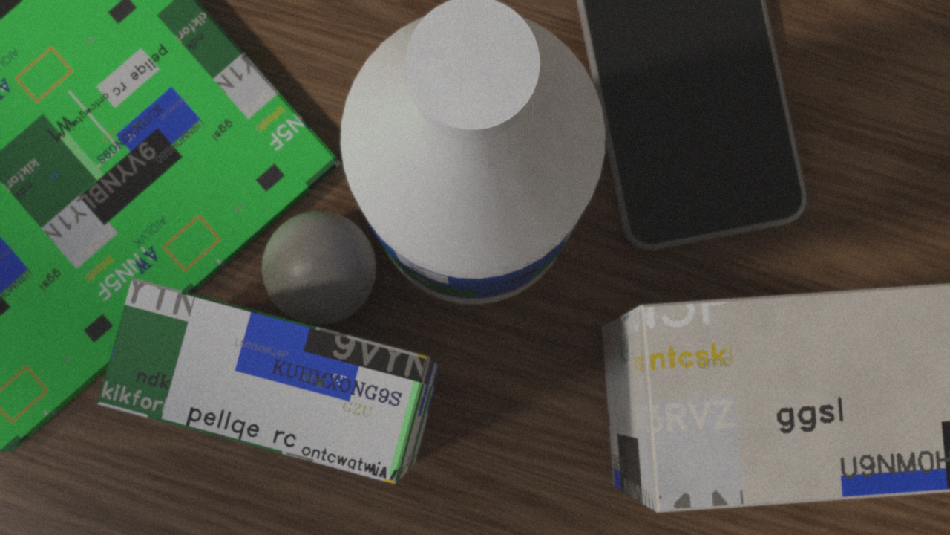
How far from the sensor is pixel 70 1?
69.3cm

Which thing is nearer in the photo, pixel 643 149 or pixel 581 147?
pixel 581 147

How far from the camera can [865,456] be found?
0.528 m

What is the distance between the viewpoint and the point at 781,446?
528 mm

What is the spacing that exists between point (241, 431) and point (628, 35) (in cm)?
25.9

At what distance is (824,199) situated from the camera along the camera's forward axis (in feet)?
2.298

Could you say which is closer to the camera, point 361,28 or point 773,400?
point 773,400

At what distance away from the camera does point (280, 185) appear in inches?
27.09

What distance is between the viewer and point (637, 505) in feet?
2.269

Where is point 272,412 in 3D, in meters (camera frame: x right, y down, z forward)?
(-0.058, 0.042, 0.518)

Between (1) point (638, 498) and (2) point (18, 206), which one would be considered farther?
(2) point (18, 206)

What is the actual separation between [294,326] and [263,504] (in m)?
0.189

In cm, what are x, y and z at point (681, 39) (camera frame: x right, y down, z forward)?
(8.0, -8.8, 69.7)

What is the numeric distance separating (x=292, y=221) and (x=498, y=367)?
99 millimetres

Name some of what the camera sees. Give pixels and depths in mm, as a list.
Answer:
- bottle [473,149]: 432 mm
- ball [318,267]: 655 mm

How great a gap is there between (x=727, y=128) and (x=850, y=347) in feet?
0.597

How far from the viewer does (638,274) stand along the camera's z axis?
698 mm

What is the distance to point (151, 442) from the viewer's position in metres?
0.693
